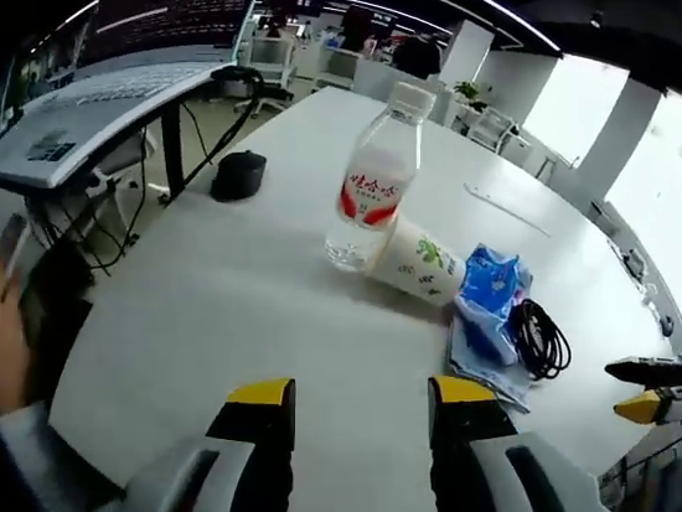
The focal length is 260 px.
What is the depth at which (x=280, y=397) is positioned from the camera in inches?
3.34

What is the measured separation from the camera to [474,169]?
63.9cm

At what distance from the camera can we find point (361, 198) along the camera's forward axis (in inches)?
7.65

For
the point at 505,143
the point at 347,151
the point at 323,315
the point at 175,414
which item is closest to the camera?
the point at 175,414

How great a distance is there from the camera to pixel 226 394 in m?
0.152

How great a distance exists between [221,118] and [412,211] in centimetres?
262.6

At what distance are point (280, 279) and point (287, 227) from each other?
7.0cm

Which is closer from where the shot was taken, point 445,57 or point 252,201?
point 252,201

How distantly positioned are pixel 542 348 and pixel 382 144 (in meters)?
0.311

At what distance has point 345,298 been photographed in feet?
0.772

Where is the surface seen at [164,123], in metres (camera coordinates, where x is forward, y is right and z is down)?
(0.333, -0.310, -0.230)

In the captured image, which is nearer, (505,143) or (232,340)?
(232,340)

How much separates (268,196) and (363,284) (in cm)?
15.9

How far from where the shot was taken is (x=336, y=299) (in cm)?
23.2

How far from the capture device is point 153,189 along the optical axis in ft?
4.249

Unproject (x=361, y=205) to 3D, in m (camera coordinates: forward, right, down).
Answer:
(0.198, 0.015, -0.039)

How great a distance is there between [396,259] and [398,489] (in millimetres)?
182

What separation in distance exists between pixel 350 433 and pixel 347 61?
9.202 ft

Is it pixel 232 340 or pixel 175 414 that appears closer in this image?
pixel 175 414

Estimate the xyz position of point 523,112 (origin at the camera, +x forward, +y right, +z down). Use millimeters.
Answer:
(3250, 3139, -2603)

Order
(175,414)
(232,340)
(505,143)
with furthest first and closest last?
1. (505,143)
2. (232,340)
3. (175,414)

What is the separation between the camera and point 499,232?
41.8 centimetres

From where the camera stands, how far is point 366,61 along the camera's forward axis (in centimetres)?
89.4
